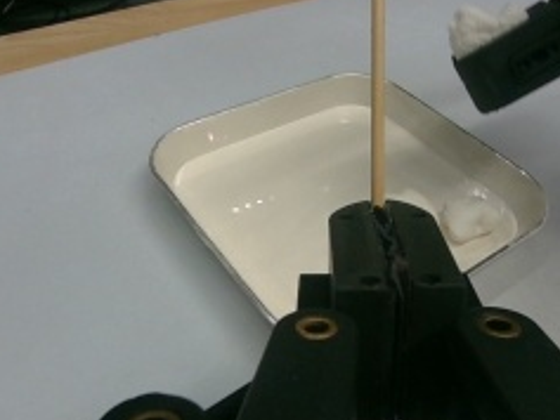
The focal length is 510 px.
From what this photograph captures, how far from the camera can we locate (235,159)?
27.8 cm

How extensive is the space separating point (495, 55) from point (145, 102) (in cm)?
21.1

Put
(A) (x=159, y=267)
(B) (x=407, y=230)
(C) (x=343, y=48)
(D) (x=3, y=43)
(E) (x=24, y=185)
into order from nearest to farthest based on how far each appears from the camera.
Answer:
(B) (x=407, y=230) < (A) (x=159, y=267) < (E) (x=24, y=185) < (C) (x=343, y=48) < (D) (x=3, y=43)

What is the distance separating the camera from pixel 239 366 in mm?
193

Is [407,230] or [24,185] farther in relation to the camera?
[24,185]

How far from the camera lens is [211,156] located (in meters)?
0.279

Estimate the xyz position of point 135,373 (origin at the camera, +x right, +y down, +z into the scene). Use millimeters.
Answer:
(-53, 60, 191)

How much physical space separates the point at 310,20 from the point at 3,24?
1657mm

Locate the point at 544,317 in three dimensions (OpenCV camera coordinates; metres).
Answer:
(0.112, 0.046, 0.206)

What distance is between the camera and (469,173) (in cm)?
26.6

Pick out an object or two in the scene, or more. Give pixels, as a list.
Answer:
- wooden skewer [376,62]

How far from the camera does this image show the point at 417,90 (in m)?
0.333

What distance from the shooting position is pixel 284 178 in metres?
0.268

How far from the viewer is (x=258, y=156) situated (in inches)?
11.02

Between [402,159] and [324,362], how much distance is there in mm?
230

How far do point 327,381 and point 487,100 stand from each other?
15.8cm

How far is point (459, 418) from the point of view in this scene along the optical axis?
0.232 ft

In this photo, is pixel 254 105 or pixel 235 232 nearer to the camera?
pixel 235 232
